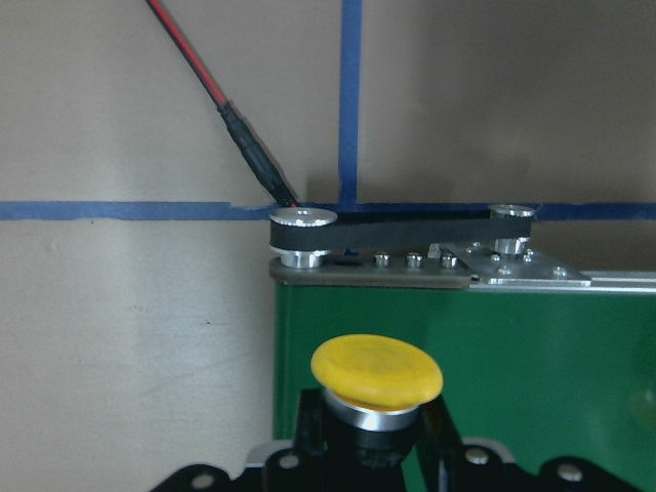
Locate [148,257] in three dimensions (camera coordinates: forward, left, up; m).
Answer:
(0.258, 0.099, -0.005)

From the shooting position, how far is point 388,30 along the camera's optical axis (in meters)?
0.235

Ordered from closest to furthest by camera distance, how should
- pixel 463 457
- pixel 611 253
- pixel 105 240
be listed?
pixel 463 457 < pixel 105 240 < pixel 611 253

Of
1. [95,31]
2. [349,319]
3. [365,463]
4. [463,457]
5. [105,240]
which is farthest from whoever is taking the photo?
[105,240]

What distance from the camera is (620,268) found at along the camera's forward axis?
277 millimetres

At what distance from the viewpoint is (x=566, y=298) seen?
19.9cm

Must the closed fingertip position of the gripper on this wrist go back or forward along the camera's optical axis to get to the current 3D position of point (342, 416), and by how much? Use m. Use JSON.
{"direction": "back", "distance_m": 0.018}

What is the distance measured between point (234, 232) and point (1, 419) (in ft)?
0.590

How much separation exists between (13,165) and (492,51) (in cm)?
24.9

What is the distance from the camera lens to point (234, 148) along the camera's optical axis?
0.245 meters

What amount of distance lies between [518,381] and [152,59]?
228 millimetres

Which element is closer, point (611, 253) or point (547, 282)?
point (547, 282)

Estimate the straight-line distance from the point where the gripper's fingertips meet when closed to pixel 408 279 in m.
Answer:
0.058

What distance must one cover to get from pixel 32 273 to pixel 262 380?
0.139 metres

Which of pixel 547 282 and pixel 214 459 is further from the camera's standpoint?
pixel 214 459

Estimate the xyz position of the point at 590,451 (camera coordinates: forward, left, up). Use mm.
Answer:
(222, -122, -96)

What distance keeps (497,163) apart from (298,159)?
107 millimetres

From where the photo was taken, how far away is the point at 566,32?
0.790 ft

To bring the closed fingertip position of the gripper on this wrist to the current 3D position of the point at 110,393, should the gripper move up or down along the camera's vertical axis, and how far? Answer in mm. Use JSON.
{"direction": "down", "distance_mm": 27}

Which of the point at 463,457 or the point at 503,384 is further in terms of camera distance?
the point at 503,384

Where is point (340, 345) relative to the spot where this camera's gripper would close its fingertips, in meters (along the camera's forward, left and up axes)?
(0.004, 0.009, 0.024)

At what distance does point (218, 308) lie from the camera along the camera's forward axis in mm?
268

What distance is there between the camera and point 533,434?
0.217 meters

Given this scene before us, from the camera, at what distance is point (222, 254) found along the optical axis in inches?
10.22

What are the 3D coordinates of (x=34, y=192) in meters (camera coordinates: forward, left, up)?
(0.244, 0.153, 0.029)

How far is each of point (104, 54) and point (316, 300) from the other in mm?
159

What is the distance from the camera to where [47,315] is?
26.2 centimetres
